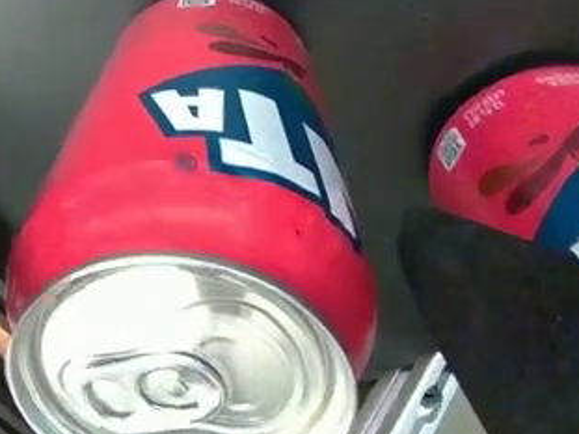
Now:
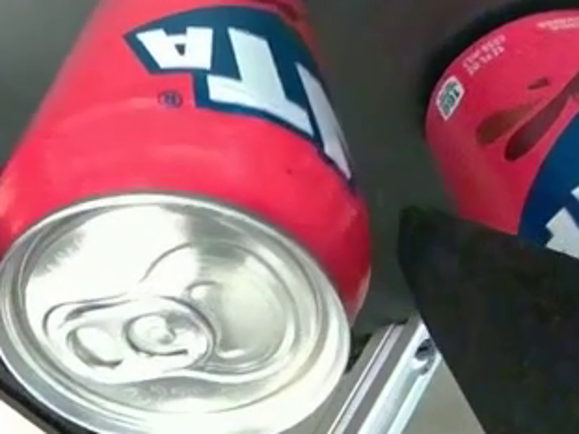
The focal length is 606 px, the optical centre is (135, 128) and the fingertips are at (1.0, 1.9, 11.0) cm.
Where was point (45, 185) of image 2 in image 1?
[64, 244]
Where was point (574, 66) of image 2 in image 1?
[571, 122]
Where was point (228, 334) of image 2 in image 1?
[238, 388]
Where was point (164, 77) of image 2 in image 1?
[179, 139]
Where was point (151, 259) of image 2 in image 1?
[164, 316]
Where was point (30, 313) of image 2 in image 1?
[47, 365]
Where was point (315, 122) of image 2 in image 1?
[322, 182]
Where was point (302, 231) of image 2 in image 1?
[309, 291]
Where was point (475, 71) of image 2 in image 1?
[476, 124]
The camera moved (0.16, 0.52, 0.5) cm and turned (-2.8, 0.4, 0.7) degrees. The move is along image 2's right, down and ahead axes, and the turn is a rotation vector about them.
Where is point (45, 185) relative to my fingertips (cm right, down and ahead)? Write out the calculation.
In image 1: (64, 244)
Lens distortion: small
With the camera's turn undone = (64, 244) rotated by (2.8, -0.4, -0.7) degrees = (62, 215)
Disparity in y = 215 - 185 = 30 px
Pixels from centre = 215 - 128 = 87 px
Depth = (focal length * move down - pixels from centre * move ahead) / disparity = (606 * 0.52 - 87 * 0.5) / 30 = (315.12 - 43.5) / 30 = 271.62 / 30 = 9.1 cm
Right of the camera = (x - centre x) * depth / focal length = (45 - 135) * 9.1 / 606 = -1.4 cm
Down from the camera = (y - centre y) * depth / focal length = (185 - 128) * 9.1 / 606 = 0.9 cm
From the fingertips = (right, down, depth) - fingertips = (-1.4, 0.9, 9.1) - (1.0, 1.9, 11.0) = (-2.4, -1.0, -1.9) cm
Would the fingertips close on that exact spot? maybe
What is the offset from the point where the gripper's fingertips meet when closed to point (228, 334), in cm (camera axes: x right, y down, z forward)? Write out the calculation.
In image 1: (238, 388)
Lens distortion: small, but the shift is too small to rely on once the turn is undone
Depth by eye: about 9.9 cm
Right of the camera = (x - centre x) * depth / focal length = (228 - 135) * 9.9 / 606 = 1.5 cm
Down from the camera = (y - centre y) * depth / focal length = (334 - 128) * 9.9 / 606 = 3.4 cm
From the fingertips = (right, down, depth) - fingertips = (1.5, 3.4, 9.9) - (1.0, 1.9, 11.0) = (0.5, 1.5, -1.1) cm
Would the fingertips close on that exact spot? maybe
